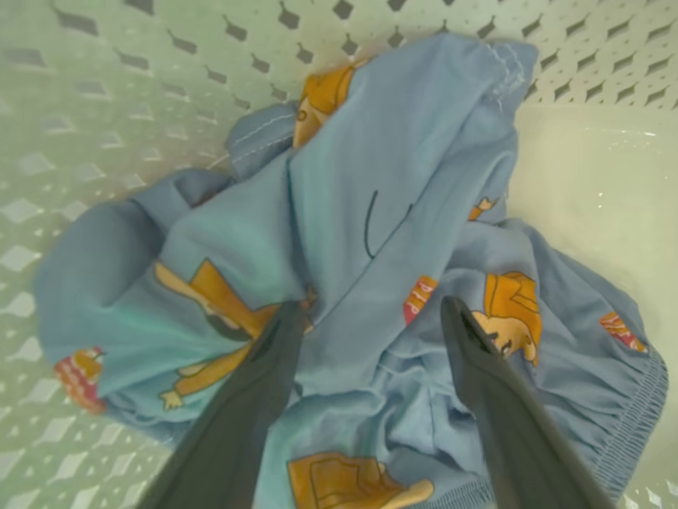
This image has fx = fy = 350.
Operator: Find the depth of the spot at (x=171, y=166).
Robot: 112 millimetres
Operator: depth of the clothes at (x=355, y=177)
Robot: 94 millimetres
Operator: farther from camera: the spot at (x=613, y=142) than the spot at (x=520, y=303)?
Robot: yes
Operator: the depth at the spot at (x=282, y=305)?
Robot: 102 millimetres
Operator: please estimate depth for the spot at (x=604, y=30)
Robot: 79 millimetres
